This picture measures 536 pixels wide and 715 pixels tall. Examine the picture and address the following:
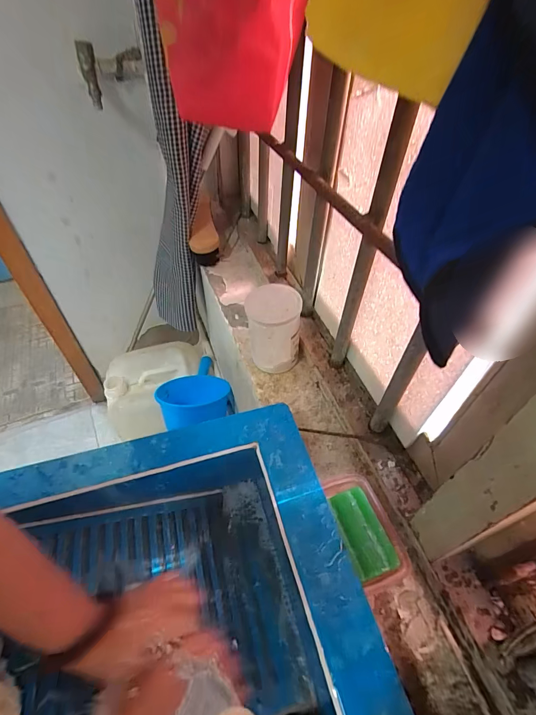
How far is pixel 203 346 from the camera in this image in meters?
1.172

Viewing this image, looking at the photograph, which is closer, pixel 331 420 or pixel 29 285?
pixel 331 420

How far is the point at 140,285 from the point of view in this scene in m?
1.087

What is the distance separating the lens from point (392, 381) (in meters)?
0.427

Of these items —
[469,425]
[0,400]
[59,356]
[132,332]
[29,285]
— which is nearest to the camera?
[469,425]

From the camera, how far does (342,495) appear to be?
1.471ft

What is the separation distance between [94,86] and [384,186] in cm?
66.4

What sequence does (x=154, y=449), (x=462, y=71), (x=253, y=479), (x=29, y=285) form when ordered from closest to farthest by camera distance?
1. (x=462, y=71)
2. (x=154, y=449)
3. (x=253, y=479)
4. (x=29, y=285)

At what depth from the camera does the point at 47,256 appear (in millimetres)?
1047

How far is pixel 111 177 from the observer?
941mm

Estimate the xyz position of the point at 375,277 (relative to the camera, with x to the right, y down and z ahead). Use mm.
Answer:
(139, -103, 452)

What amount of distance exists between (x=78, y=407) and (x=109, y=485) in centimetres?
119.6

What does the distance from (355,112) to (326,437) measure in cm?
42.8

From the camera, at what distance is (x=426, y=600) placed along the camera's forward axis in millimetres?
395

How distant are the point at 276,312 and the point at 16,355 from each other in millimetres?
1702

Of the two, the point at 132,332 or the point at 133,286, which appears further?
the point at 132,332

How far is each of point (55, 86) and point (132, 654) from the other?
3.586 ft

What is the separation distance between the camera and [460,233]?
21.5 cm

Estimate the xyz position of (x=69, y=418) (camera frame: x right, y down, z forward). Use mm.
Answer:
(-818, 252, 1438)

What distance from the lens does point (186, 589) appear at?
15.29 inches

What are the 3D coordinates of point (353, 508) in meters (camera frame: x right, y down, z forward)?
(0.107, 0.189, 0.436)

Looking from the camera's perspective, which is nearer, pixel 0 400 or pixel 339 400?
pixel 339 400

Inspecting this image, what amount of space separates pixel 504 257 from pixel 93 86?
827 mm
